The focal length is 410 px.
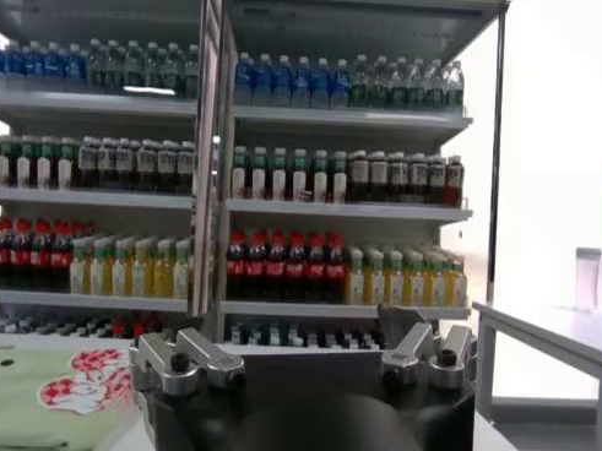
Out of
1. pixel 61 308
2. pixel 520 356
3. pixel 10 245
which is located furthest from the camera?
pixel 520 356

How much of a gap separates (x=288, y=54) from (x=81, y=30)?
854 millimetres

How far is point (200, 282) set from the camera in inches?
50.88

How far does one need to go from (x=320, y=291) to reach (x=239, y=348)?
778 millimetres

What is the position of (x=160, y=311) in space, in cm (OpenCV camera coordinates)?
(-55.4, 33.9, 157.6)

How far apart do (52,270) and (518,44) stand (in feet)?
7.474

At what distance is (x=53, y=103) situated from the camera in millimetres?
1386

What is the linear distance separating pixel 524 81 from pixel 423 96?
86.4 centimetres

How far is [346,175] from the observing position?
4.819 ft

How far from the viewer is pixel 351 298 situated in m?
1.423

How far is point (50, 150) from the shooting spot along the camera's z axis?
140.3 cm

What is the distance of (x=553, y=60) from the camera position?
6.662 ft

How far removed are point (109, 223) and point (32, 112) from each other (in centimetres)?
50.4

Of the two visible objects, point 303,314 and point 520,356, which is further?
point 520,356

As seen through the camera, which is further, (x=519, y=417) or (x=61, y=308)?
(x=519, y=417)

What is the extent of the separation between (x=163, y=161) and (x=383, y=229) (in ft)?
3.073

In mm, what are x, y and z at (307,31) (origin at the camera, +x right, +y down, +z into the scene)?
(23, -760, 1598)

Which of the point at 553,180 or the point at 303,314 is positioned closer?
the point at 303,314

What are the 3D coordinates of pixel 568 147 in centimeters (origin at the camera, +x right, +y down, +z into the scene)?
(132.2, -38.4, 203.5)

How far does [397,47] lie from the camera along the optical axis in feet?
5.422

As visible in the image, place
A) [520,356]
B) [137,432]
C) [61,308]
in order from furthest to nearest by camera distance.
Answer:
[520,356]
[61,308]
[137,432]

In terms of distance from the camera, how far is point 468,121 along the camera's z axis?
4.912ft

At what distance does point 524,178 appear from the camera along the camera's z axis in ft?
6.606
